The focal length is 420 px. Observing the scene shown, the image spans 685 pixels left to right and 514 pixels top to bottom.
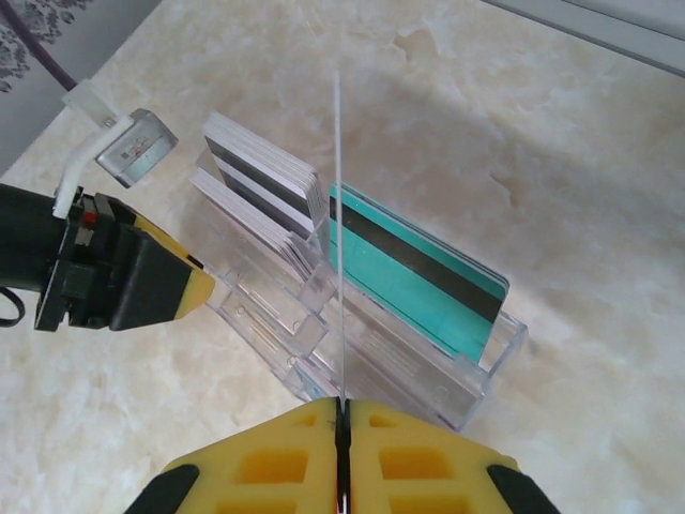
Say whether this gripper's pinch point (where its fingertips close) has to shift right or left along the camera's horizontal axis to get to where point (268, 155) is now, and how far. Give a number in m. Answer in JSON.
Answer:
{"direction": "left", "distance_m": 0.036}

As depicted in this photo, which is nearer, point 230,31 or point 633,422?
point 633,422

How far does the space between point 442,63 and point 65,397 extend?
0.420 m

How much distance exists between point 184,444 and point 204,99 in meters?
0.324

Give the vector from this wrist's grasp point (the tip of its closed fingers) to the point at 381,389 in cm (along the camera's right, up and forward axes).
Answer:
(2.3, -4.3, 16.5)

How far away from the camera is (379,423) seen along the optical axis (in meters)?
0.080

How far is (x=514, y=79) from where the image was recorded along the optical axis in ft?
0.968

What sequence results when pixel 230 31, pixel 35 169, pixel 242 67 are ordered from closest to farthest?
pixel 242 67 → pixel 230 31 → pixel 35 169

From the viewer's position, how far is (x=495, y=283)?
14.2cm

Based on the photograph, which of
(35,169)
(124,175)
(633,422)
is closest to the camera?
(633,422)

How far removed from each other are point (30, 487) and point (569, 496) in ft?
1.317

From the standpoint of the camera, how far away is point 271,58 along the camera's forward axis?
407 mm

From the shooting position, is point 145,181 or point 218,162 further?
point 145,181

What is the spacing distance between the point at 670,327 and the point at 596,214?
71 millimetres

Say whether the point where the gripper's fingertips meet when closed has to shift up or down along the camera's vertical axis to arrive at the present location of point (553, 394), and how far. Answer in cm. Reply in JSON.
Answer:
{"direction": "down", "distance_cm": 3.5}

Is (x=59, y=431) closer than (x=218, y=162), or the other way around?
(x=218, y=162)

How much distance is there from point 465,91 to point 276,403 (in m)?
0.259

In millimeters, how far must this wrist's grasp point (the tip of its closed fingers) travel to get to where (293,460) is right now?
25

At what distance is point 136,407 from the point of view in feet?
1.080

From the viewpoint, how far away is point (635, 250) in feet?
0.754

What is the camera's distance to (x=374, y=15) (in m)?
0.371

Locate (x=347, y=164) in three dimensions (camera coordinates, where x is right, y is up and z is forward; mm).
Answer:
(4, 76, 327)

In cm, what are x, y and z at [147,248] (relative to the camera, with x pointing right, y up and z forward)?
(-11.3, 0.7, 24.3)

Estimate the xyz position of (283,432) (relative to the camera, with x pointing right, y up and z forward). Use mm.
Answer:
(-11, -30, 74)

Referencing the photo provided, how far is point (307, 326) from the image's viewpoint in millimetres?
293

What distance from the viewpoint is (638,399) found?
0.207 meters

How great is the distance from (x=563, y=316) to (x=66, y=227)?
10.81 inches
